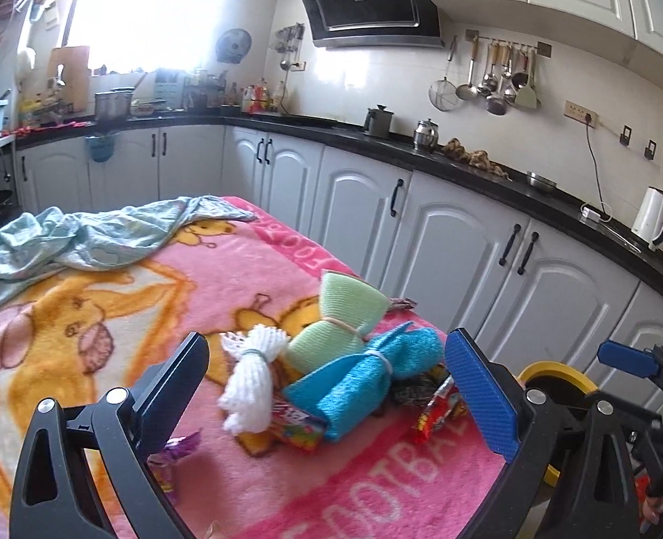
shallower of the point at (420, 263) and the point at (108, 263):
The point at (108, 263).
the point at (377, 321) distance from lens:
12 inches.
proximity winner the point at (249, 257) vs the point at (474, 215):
The point at (249, 257).
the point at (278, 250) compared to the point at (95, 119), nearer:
The point at (278, 250).
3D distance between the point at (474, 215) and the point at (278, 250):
23 inches.
